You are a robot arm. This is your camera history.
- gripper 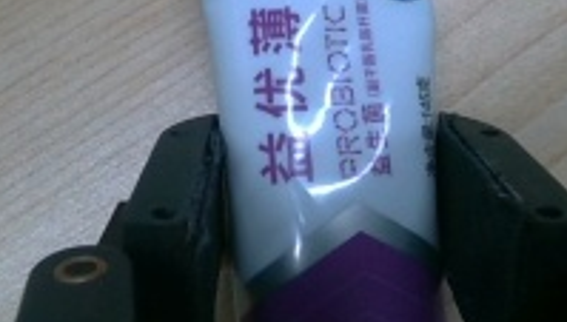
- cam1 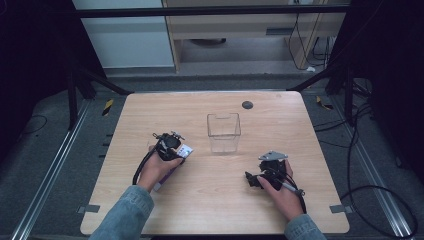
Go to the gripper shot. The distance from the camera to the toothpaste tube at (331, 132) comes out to 84 millimeters.
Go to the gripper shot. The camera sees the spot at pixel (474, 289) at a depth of 81 millimeters.
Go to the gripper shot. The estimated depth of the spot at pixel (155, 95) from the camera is 115 millimeters.
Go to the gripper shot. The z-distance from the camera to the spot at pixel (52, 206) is 113 millimeters.
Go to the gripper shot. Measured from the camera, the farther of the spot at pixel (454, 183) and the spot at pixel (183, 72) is the spot at pixel (183, 72).
